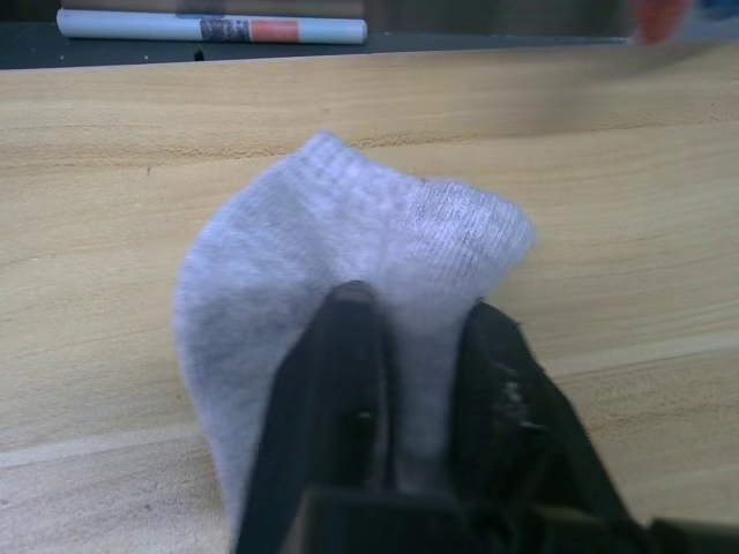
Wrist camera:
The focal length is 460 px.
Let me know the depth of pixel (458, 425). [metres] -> 0.075 m
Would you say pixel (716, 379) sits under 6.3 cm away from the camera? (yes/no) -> no
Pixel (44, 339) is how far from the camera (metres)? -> 0.112 m
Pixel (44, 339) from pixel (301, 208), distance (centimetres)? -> 7.1 cm
